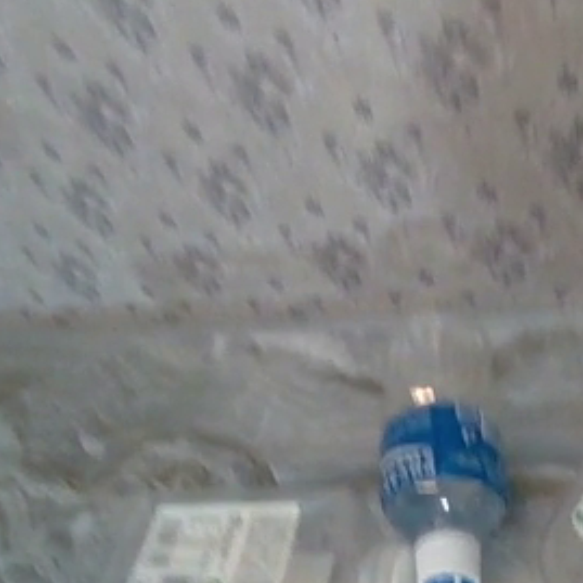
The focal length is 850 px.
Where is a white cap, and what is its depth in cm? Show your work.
Position in the image: (447, 553)
Edge pixels: (415, 564), (480, 564)
Apparent size = 480 − 415 = 65 px
Physical size ≈ 3.0 cm
Depth = focal length × physical size ÷ apparent size = 850 × 3.0 ÷ 65 = 39.2 cm
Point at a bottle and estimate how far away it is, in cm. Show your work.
Position in the image: (443, 471)
Edge pixels: (380, 457), (501, 457)
Apparent size = 501 − 380 = 121 px
Physical size ≈ 6.0 cm
Depth = focal length × physical size ÷ apparent size = 850 × 6.0 ÷ 121 = 42.1 cm
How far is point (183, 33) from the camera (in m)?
0.469
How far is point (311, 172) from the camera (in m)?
0.523
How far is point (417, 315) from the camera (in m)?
0.566
